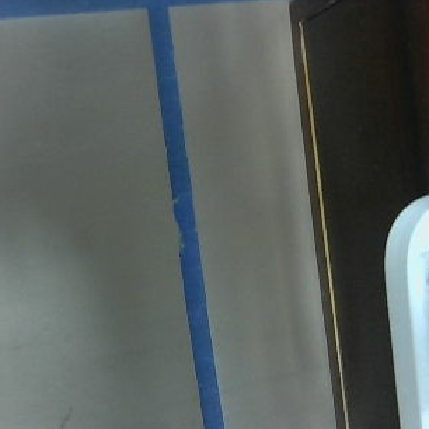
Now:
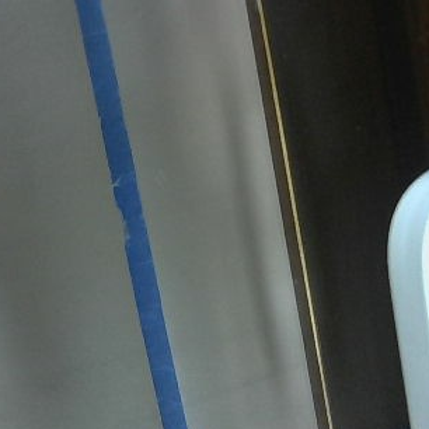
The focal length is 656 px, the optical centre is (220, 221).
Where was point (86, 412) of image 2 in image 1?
[138, 390]
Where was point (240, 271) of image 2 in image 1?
[275, 281]
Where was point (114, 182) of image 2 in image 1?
[174, 200]
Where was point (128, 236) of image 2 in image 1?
[182, 245]
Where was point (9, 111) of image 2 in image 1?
[94, 137]
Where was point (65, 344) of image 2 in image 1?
[125, 331]
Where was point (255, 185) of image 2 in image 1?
[293, 209]
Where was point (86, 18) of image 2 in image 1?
[160, 65]
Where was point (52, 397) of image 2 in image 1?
[111, 375]
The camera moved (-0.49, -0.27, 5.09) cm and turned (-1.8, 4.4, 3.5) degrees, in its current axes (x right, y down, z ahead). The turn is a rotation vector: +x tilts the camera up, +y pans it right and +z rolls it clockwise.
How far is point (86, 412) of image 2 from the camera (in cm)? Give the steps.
Match in image 1: (138, 390)
Lens distortion: small
With the camera's turn undone = (138, 390) rotated by (1.8, -4.4, -3.5) degrees = (97, 376)
Parallax in y = 376 − 412 = -36 px
Pixels from centre = 376 − 221 = 155 px
Depth = (focal length × move down − pixels from centre × move ahead) / parallax = (656 × (-0.27) − 155 × 5.09) / (-36) = (-177.12 − 788.95) / (-36) = -966.07 / (-36) = 26.8 cm
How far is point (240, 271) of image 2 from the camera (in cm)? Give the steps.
Match in image 1: (275, 281)
Lens distortion: small
With the camera's turn undone = (275, 281) rotated by (1.8, -4.4, -3.5) degrees = (227, 258)
Parallax in x = 227 − 240 = -13 px
Pixels from centre = 227 − 220 = 7 px
Depth = (focal length × move right − pixels from centre × move ahead) / parallax = (656 × (-0.49) − 7 × 5.09) / (-13) = (-321.44 − 35.63) / (-13) = -357.07 / (-13) = 27.5 cm
